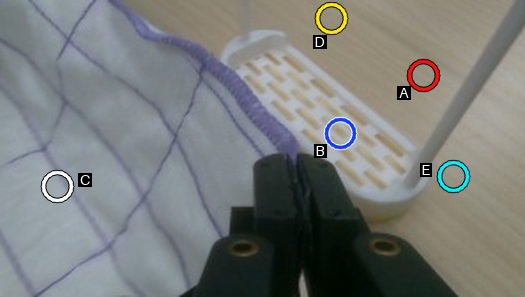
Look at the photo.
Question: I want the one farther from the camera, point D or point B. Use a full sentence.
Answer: Of point D and point B, the one farther from the camera is point D.

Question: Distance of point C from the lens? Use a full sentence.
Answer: Point C is at a depth of 0.234 m.

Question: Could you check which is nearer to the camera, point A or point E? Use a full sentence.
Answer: Point A and point E differ in depth, and the closer of them is point E.

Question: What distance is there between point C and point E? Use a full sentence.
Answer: The actual distance between point C and point E is close to 0.250 m.

